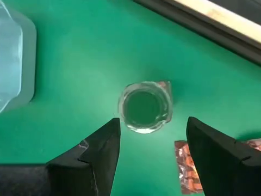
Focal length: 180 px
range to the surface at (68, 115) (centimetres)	29.3
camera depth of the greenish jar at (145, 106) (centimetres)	14.7
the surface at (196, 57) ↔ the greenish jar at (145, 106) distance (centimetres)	13.0
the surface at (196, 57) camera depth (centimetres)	23.3
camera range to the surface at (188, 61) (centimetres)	23.6
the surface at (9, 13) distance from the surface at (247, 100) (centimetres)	32.5
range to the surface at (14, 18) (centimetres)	23.7
